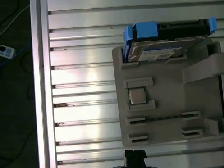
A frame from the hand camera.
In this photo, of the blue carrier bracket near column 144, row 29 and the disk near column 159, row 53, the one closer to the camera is the blue carrier bracket.
